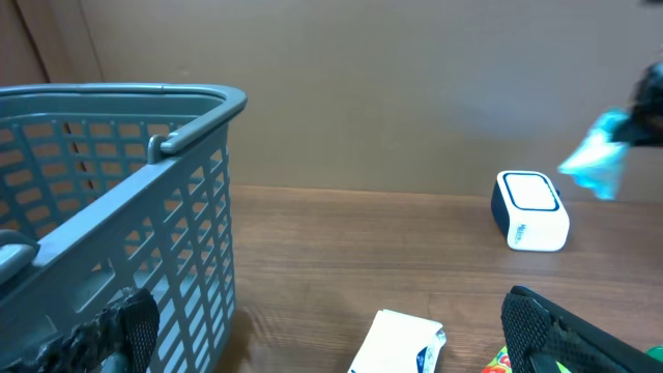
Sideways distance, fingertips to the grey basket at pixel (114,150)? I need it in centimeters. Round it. The left/right gap between the gripper fingers and the grey basket at pixel (114,150) measures 25 centimeters left.
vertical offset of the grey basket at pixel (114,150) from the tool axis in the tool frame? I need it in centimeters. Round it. The up/down move of the end effector in its own frame that lines it up with the grey basket at pixel (114,150) is 6 centimeters down.
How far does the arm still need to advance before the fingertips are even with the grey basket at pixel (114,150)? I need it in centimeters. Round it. Along the gripper's pointing direction, the grey basket at pixel (114,150) lies ahead of the fingertips by 29 centimeters.
